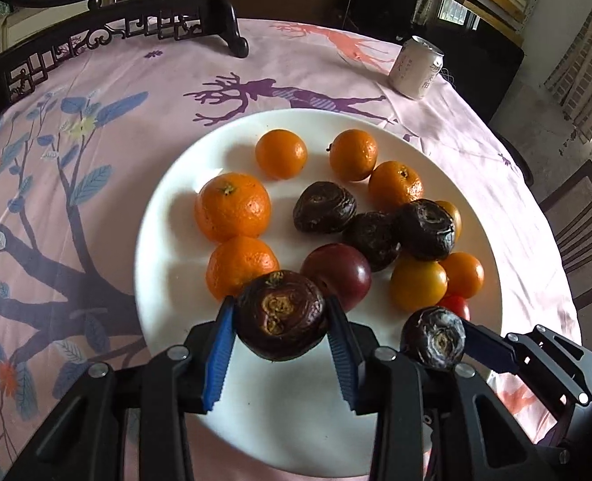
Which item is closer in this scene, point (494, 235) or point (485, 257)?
point (485, 257)

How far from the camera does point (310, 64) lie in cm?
32.3

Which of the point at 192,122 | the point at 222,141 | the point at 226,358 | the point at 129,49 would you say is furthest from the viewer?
the point at 129,49

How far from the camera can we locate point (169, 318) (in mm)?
122

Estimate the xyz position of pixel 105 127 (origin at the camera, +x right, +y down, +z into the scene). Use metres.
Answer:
(-0.175, -0.104, 0.194)

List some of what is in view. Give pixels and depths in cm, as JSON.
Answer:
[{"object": "wide white plate", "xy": [173, 198], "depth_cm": 14.8}, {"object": "round bench", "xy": [110, 96], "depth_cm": 21.5}, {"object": "shrivelled dark passion fruit", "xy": [280, 314], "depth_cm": 10.8}, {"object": "smooth purple plum", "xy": [342, 274], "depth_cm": 13.6}]

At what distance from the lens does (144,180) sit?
178mm

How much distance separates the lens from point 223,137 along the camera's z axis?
0.576ft

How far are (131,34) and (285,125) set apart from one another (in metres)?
0.28

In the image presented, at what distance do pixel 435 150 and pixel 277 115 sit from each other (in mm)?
190

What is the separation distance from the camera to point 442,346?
114mm

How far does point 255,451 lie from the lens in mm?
93

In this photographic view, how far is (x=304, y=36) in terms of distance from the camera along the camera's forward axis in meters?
0.38

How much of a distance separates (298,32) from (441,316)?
49.1cm

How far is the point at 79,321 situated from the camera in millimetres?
125

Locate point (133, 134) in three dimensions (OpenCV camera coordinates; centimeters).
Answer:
(-14.1, -9.2, 19.6)

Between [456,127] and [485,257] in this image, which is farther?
[456,127]

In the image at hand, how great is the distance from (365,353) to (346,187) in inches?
5.94
